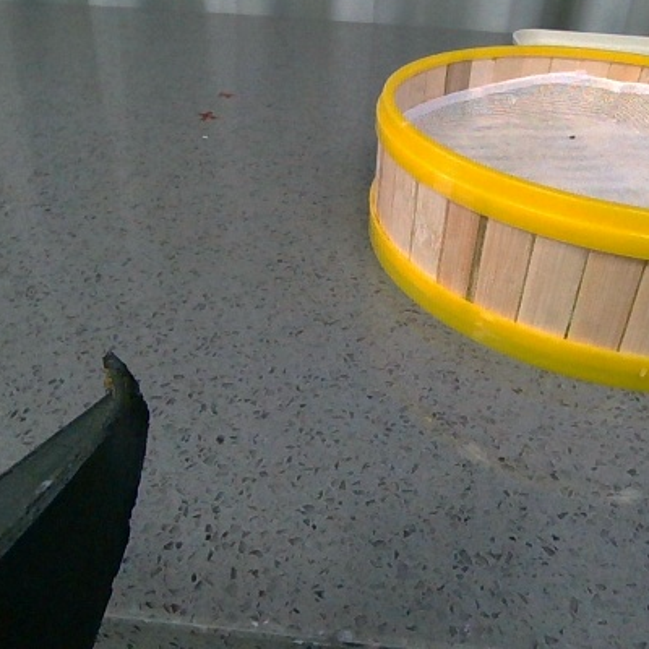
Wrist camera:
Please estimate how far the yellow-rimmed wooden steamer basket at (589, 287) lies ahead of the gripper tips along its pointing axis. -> 9.9 cm
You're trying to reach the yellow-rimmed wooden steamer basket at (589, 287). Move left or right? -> right
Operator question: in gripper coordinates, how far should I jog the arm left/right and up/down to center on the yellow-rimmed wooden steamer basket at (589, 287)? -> right 6.6 cm and down 4.3 cm
